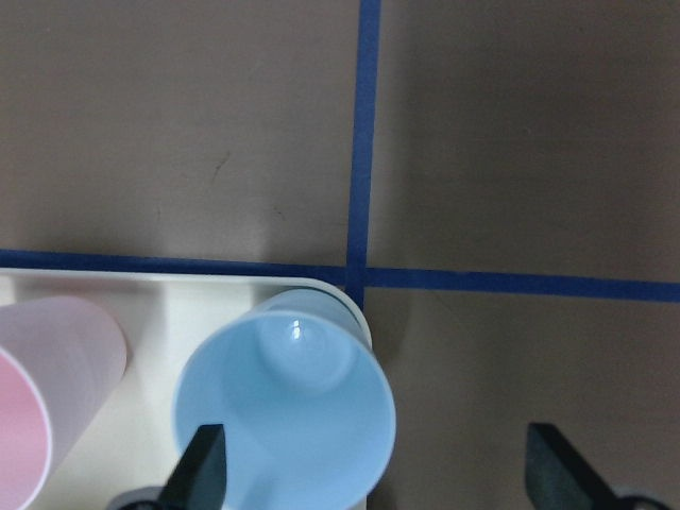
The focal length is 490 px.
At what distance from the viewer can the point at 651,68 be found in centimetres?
23.0

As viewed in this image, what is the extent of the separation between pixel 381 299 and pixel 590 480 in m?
0.144

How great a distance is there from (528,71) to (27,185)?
249 millimetres

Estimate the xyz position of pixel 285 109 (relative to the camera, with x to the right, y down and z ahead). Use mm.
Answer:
(-27, -70, 236)

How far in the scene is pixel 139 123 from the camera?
23.8 cm

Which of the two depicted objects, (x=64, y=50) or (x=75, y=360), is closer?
(x=75, y=360)

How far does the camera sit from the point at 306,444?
0.699ft

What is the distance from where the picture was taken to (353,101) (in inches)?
9.25

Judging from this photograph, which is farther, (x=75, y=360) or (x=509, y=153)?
(x=509, y=153)

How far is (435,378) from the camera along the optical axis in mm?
254

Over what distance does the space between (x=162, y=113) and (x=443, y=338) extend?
17.8cm

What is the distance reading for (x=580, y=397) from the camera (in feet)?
0.833

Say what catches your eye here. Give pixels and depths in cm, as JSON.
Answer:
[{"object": "pink cup", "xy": [48, 373], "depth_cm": 17.7}, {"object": "blue cup", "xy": [287, 413], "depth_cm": 23.3}, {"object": "cream tray", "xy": [171, 302], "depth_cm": 24.9}, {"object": "brown table", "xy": [511, 159], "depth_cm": 23.7}]

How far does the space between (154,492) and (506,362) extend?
0.198 meters

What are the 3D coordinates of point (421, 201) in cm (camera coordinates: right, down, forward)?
(3.8, -2.7, 24.1)

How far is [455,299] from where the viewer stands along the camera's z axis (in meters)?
0.248

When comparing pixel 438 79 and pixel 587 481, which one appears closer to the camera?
pixel 587 481

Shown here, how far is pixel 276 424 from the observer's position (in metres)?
0.224
